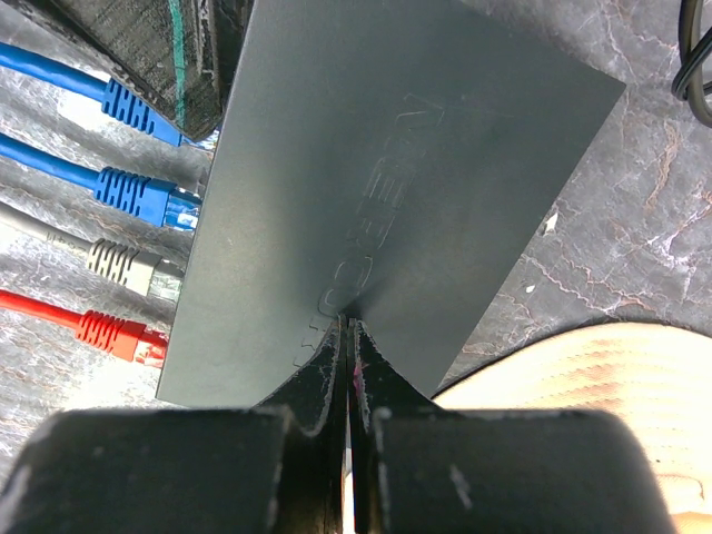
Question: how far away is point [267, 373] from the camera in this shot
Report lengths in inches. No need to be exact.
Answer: 6 inches

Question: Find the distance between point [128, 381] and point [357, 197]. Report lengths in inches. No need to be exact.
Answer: 6 inches

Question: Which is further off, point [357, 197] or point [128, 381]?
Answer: point [128, 381]

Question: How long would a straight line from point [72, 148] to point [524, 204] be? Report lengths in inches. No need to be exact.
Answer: 6 inches

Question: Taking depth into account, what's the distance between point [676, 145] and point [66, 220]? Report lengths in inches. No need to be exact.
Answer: 9 inches

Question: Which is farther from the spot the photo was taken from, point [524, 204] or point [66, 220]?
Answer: point [66, 220]

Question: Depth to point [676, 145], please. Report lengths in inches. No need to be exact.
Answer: 6 inches

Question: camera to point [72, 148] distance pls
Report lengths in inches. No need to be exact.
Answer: 6 inches

